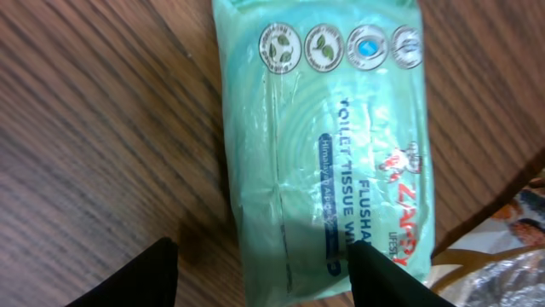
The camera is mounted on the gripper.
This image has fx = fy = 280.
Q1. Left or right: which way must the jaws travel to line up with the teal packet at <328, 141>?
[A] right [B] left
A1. [A]

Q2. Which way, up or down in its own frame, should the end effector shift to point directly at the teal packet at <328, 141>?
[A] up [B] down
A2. [A]

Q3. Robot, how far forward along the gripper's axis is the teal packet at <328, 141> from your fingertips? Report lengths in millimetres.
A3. 11 mm

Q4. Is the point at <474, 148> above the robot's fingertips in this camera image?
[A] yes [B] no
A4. [A]

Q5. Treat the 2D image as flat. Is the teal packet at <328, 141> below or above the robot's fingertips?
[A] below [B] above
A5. [B]

